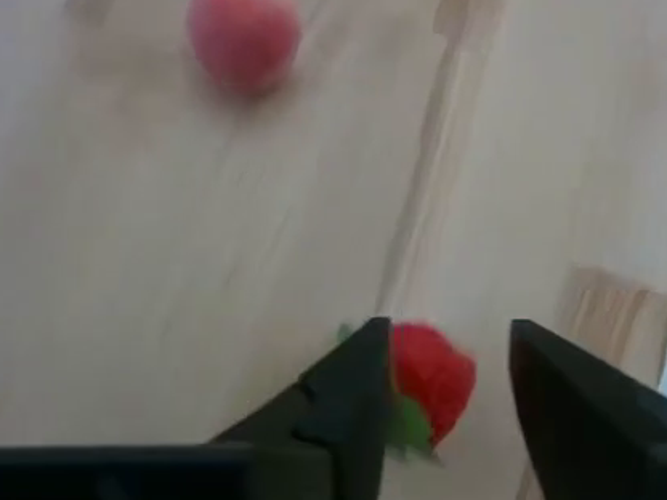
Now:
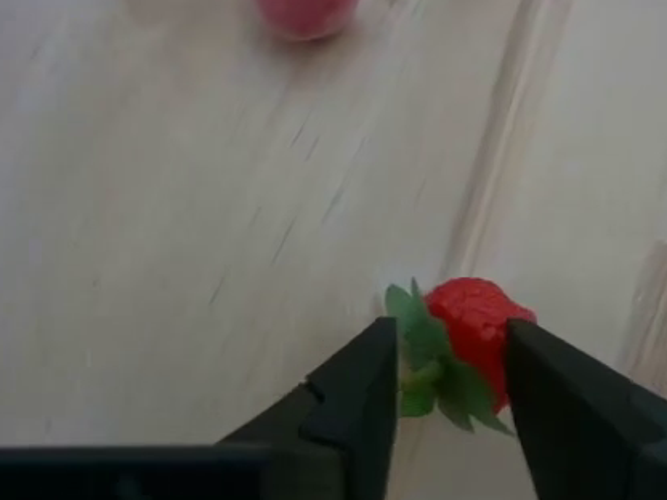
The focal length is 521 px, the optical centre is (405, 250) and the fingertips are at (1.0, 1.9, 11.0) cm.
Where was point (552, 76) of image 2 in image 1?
[474, 117]
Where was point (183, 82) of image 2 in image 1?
[135, 131]
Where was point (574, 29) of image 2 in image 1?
[493, 75]
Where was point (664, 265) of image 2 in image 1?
[580, 285]
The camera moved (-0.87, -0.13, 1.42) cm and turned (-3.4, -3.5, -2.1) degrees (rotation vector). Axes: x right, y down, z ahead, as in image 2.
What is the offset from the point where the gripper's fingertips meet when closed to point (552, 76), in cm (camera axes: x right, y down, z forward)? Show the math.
Same point in image 1: (474, 117)
Lens distortion: small
With the camera's turn undone = (474, 117) rotated by (3.4, 3.5, 2.1) degrees = (514, 85)
Shift in x = 514 - 552 = -38 px
Pixels from centre = 514 - 405 = 109 px
Depth = (focal length * move right - pixels from centre * move ahead) / shift = (521 * (-0.87) - 109 * 1.42) / (-38) = (-453.27 - 154.78) / (-38) = -608.05 / (-38) = 16.0 cm
Right of the camera = (x - centre x) * depth / focal length = (552 - 405) * 16.0 / 521 = 4.5 cm
Down from the camera = (y - centre y) * depth / focal length = (76 - 250) * 16.0 / 521 = -5.3 cm
Offset = (right, down, depth) - fingertips = (4.5, -5.3, 16.0) - (1.0, 1.9, 11.0) = (3.5, -7.2, 5.0) cm
Would closing now pinch that exact spot? no
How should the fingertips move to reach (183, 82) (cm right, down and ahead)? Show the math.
Same point in image 1: (135, 131)
Lens distortion: small
With the camera's turn undone = (135, 131) rotated by (3.4, 3.5, 2.1) degrees = (175, 93)
Shift in y = 93 - 82 = 11 px
Pixels from centre = 93 - 250 = -157 px
Depth = (focal length * move down - pixels from centre * move ahead) / shift = (521 * (-0.13) - (-157) * 1.42) / 11 = (-67.73 - (-222.94)) / 11 = 155.21 / 11 = 14.1 cm
Right of the camera = (x - centre x) * depth / focal length = (183 - 405) * 14.1 / 521 = -6.0 cm
Down from the camera = (y - centre y) * depth / focal length = (82 - 250) * 14.1 / 521 = -4.5 cm
Offset = (right, down, depth) - fingertips = (-6.0, -4.5, 14.1) - (1.0, 1.9, 11.0) = (-7.0, -6.4, 3.1) cm
Would closing now pinch that exact spot? no
